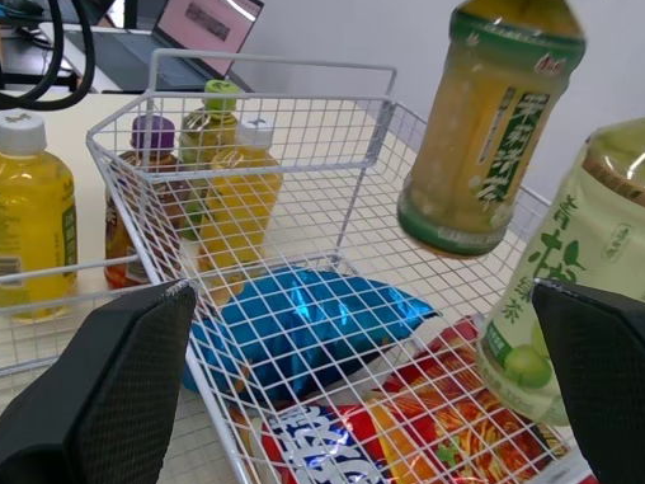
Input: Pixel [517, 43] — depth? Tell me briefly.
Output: About 0.204 m from the camera.
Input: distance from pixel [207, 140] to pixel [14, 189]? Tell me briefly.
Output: It's about 0.162 m.
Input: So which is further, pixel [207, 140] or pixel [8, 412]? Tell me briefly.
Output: Pixel [207, 140] is the more distant one.
